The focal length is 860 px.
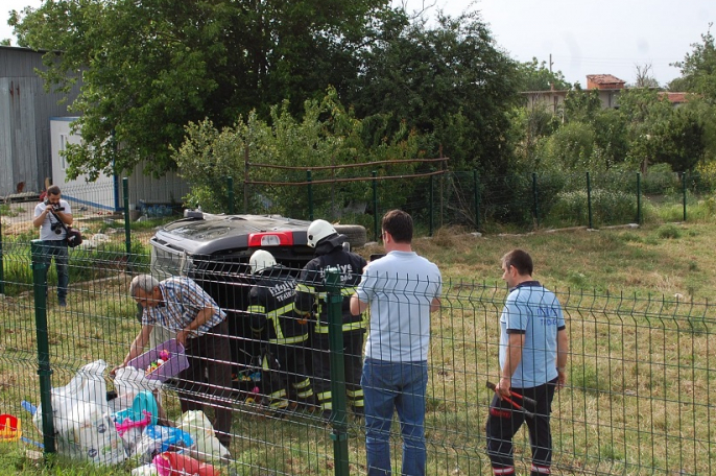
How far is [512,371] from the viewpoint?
15.6ft

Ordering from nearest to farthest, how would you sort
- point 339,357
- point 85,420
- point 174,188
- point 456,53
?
point 339,357 → point 85,420 → point 456,53 → point 174,188

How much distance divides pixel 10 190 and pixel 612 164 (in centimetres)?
2073

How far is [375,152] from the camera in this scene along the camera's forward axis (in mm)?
17354

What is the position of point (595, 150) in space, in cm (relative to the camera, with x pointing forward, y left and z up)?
(3016, -830, 305)

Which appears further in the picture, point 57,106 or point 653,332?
point 57,106

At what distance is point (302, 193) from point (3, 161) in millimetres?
17980

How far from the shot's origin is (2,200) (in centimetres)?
2477

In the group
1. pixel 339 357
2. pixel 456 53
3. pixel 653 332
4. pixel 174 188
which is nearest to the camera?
pixel 339 357

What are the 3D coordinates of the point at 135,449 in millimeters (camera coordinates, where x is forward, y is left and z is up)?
(4885, 1276, -1209)

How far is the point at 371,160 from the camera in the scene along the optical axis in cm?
1696

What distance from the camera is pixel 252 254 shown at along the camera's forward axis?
6552 millimetres

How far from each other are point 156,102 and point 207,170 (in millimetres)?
7776

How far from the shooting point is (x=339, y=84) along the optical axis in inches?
879

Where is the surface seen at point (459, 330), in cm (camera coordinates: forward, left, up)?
(847, -100, -91)

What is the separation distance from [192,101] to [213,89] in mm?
754

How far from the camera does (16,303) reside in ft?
24.4

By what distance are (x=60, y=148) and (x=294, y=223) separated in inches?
909

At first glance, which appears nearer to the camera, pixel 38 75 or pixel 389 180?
pixel 389 180

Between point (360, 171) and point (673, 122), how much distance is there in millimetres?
21823

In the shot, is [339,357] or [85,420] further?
[85,420]

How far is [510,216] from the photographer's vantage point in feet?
66.9

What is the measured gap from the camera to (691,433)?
6222 millimetres
